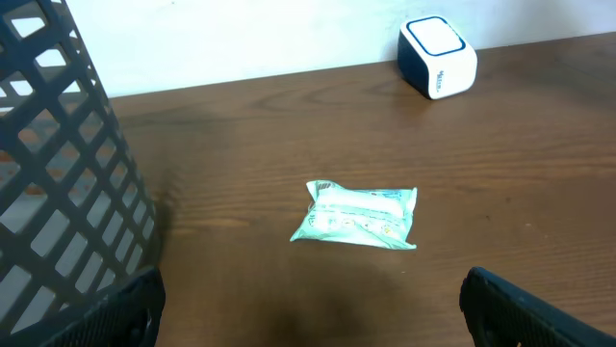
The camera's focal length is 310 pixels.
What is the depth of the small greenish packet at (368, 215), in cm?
32.8
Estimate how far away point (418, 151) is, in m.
0.41
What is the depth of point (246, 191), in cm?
38.5
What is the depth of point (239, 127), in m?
0.48
